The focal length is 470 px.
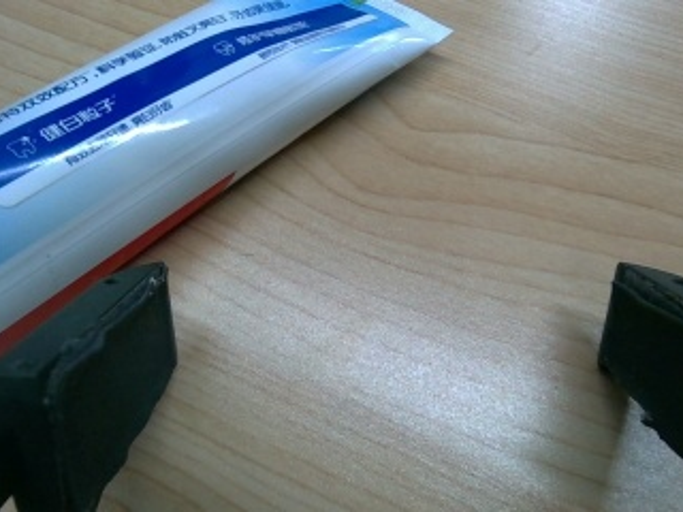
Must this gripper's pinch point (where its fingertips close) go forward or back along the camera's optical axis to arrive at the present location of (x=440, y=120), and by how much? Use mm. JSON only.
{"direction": "forward", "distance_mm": 18}

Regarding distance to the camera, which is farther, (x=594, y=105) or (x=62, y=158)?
(x=594, y=105)

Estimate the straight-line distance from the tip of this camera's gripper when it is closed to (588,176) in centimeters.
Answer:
6.2

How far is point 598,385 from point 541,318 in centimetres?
1.8

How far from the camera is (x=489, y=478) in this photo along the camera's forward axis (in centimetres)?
8.9

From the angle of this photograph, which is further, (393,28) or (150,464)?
(393,28)

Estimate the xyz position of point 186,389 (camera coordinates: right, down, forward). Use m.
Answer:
(-0.033, 0.028, 0.098)

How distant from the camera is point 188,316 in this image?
10.5cm

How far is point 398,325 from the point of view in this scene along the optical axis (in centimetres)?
10.4

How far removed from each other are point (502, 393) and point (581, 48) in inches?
4.41

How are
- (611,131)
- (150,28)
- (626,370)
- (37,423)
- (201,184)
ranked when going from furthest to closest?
1. (150,28)
2. (611,131)
3. (201,184)
4. (626,370)
5. (37,423)

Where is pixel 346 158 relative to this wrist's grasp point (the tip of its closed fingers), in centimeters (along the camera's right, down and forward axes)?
(-0.8, -3.2, 1.2)

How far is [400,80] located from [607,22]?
0.239ft

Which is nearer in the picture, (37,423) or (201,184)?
(37,423)

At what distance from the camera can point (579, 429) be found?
9.3cm

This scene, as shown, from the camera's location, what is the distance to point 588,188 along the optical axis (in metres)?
0.119

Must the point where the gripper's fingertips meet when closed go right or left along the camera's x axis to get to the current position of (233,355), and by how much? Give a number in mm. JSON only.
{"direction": "left", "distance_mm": 33}

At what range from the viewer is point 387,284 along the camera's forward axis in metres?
0.108

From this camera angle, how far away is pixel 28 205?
8.5 centimetres

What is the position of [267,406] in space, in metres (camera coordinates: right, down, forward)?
(-0.015, 0.031, 0.096)

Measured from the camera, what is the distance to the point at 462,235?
11.4 cm

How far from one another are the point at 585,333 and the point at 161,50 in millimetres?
116

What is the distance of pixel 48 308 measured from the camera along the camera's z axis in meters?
0.089

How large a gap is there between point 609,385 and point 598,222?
40mm

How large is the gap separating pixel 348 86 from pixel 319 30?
0.057 feet

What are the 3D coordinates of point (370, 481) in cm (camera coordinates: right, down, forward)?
(0.6, 4.4, 9.0)

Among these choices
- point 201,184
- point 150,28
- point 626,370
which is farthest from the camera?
point 150,28
